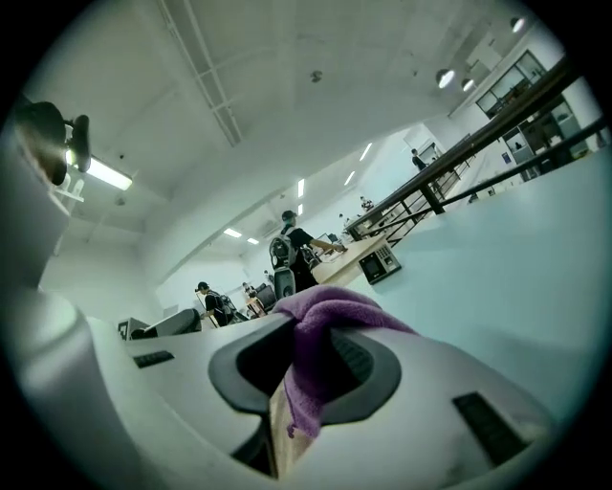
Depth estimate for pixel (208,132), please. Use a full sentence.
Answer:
Pixel (208,132) is at a depth of 68 inches.
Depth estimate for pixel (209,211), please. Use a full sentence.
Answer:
Pixel (209,211) is at a depth of 85 inches.
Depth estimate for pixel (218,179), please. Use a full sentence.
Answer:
Pixel (218,179) is at a depth of 87 inches.
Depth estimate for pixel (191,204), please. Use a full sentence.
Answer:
Pixel (191,204) is at a depth of 84 inches.
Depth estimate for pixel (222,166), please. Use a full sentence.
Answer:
Pixel (222,166) is at a depth of 88 inches.
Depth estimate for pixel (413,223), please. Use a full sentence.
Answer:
Pixel (413,223) is at a depth of 103 inches.
